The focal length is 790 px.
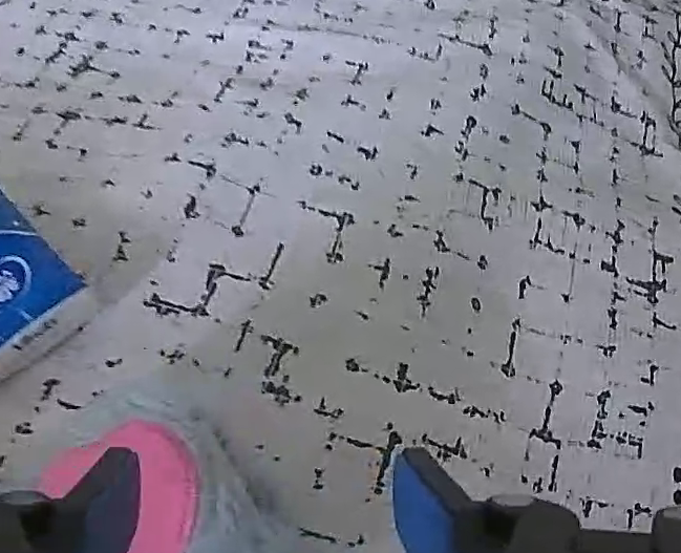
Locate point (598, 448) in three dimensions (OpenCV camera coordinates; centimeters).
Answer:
(10.0, 6.6, 28.5)

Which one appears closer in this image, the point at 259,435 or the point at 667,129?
the point at 259,435

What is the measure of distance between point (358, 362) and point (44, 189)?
152 millimetres

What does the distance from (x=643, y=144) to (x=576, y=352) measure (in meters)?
0.159

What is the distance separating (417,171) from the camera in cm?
34.9

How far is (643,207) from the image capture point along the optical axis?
0.366 meters

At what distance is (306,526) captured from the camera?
0.246 m

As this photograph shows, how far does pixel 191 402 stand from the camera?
264 mm

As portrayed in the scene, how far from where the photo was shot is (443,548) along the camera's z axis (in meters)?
0.101

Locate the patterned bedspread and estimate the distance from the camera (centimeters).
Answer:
(384, 125), 36.2 centimeters

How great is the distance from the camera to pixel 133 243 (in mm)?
302

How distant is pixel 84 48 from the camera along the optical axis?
0.384 meters

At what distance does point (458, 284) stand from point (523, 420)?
0.061 m

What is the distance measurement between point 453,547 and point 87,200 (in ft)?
0.838

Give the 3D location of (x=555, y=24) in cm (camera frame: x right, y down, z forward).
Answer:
(13.2, -15.1, 44.2)

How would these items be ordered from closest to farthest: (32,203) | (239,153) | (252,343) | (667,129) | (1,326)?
(1,326), (252,343), (32,203), (239,153), (667,129)

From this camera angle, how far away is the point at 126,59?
14.97 inches
